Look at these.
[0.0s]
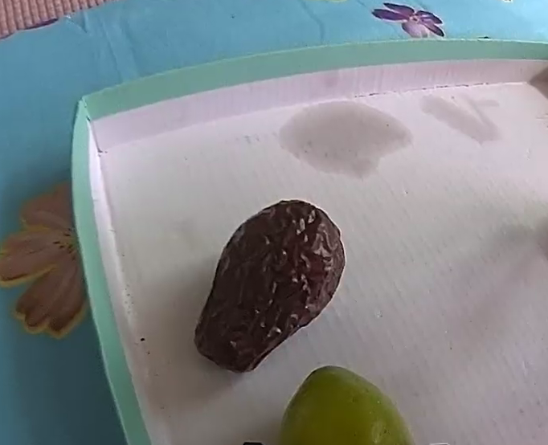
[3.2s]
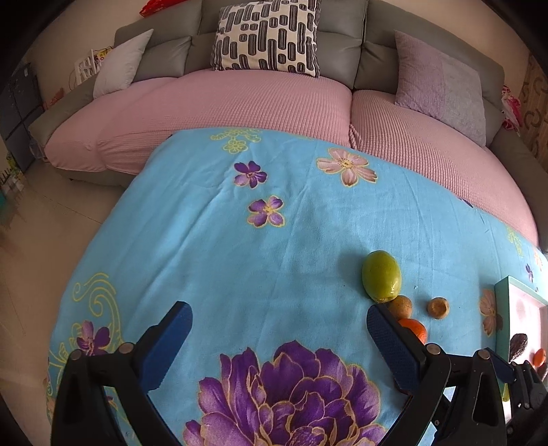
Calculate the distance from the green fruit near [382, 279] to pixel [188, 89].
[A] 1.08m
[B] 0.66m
[B]
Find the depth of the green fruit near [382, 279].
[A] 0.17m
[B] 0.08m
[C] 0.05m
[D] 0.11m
[A]
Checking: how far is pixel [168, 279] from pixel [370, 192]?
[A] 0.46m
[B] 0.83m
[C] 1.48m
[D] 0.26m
[D]
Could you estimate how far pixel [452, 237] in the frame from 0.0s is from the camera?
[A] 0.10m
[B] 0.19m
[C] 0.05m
[B]
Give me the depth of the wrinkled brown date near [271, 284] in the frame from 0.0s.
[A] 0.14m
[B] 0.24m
[A]
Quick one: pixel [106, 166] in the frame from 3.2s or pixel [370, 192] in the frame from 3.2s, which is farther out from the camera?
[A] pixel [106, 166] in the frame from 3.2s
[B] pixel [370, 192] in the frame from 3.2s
[A]
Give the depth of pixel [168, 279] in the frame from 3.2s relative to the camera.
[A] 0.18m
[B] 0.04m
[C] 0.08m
[A]
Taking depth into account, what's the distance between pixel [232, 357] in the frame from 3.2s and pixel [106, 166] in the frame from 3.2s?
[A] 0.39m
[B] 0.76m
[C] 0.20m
[B]
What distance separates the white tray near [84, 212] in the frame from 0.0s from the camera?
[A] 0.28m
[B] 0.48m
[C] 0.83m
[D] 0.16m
[D]
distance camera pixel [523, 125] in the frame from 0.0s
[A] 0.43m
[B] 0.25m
[B]
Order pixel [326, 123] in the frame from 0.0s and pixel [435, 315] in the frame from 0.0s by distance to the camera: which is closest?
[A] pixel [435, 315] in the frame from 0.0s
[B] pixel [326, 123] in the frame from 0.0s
[A]
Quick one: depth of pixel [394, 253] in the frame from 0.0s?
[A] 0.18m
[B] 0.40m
[A]
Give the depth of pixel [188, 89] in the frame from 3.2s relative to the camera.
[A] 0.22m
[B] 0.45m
[B]
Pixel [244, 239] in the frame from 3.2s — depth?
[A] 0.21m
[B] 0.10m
[A]
